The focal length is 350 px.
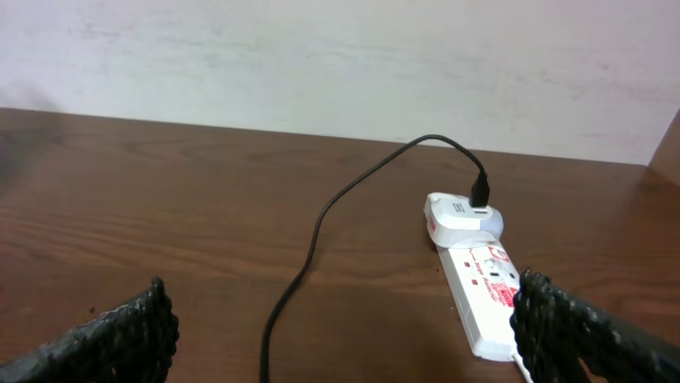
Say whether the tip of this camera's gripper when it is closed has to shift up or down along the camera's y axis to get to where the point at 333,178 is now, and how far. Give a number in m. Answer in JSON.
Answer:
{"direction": "up", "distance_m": 0.051}

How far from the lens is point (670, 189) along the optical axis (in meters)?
0.523

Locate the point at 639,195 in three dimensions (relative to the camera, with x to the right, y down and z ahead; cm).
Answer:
(44.6, 0.8, 50.3)

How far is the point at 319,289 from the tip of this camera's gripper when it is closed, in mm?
223

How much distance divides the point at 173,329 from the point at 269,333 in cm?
18.8

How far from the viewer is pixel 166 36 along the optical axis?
0.540 m

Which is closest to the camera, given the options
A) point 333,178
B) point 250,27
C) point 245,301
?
point 245,301

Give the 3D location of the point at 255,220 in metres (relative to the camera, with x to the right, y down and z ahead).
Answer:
(-0.092, 0.035, 0.390)

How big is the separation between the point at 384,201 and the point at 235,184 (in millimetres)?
196

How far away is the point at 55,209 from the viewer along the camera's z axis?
1.261ft

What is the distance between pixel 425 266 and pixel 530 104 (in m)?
0.397

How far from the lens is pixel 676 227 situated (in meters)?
0.435

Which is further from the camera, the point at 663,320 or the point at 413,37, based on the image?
the point at 413,37

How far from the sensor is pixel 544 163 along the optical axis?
0.580 meters

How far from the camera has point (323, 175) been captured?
0.493 m

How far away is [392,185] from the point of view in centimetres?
48.2

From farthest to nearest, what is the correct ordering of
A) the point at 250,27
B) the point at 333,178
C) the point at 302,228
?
1. the point at 250,27
2. the point at 333,178
3. the point at 302,228

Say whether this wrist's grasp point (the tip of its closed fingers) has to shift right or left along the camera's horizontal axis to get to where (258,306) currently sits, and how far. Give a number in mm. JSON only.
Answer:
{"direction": "left", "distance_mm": 65}

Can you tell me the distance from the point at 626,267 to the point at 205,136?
0.597m

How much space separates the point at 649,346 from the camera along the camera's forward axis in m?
0.062

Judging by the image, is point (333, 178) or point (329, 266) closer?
point (329, 266)

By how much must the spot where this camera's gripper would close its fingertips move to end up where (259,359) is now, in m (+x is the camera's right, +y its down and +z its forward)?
(-0.056, 0.088, 0.155)

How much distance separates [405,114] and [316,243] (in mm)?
324

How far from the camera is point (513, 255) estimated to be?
0.370 metres

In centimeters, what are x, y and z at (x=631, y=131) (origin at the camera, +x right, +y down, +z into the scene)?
(51.2, -10.1, 59.2)

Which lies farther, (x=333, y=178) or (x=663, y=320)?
(x=333, y=178)

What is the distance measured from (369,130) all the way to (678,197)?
473mm
